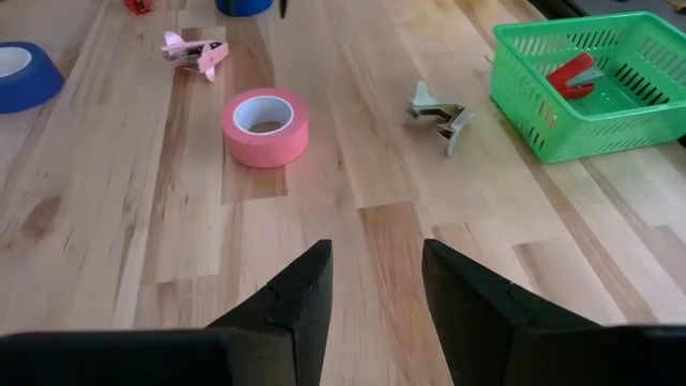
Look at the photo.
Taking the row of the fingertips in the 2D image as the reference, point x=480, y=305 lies below it.
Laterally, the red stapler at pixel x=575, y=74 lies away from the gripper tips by 17.7 centimeters right.
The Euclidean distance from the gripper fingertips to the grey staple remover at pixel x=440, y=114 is 18.9 centimeters.
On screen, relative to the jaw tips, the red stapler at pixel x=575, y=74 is higher.
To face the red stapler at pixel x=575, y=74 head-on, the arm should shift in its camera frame up.
